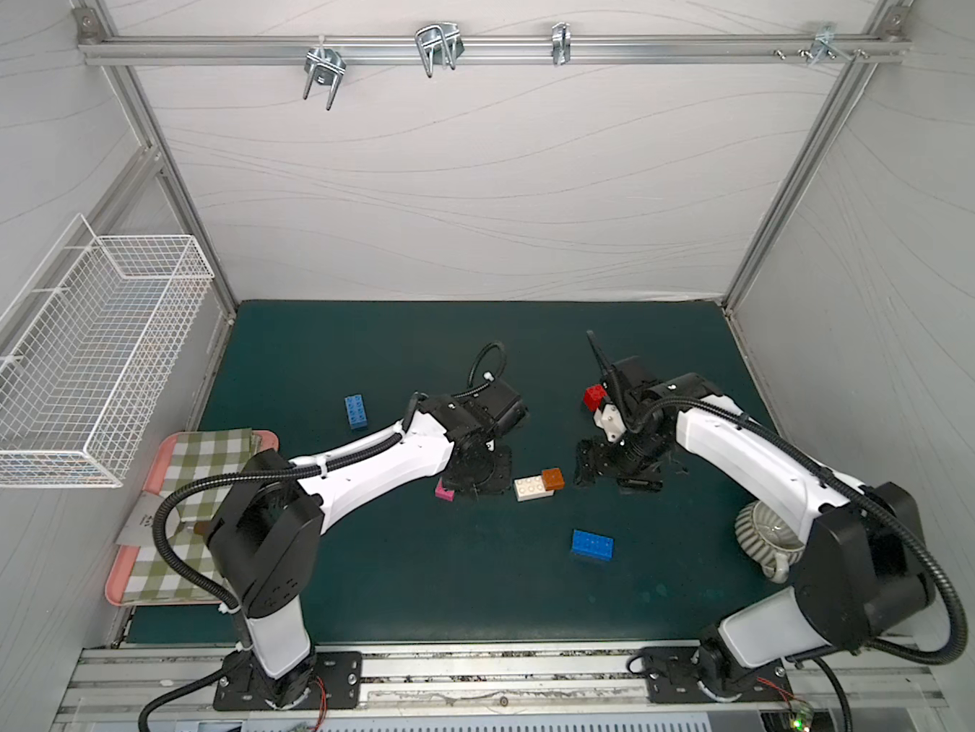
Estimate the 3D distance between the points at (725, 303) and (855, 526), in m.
0.92
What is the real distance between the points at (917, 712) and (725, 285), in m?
0.84
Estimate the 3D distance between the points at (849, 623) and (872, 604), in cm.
2.5
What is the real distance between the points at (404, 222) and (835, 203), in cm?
80.5
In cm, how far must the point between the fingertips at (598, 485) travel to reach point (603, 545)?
10.2
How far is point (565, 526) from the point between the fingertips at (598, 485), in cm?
10.6
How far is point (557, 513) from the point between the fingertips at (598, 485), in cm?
11.0
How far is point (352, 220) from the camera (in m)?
1.09
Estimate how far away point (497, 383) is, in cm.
70.3
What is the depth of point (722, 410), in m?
0.57
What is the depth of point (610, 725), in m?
0.72
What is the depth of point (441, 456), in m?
0.59
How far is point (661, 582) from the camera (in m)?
0.84
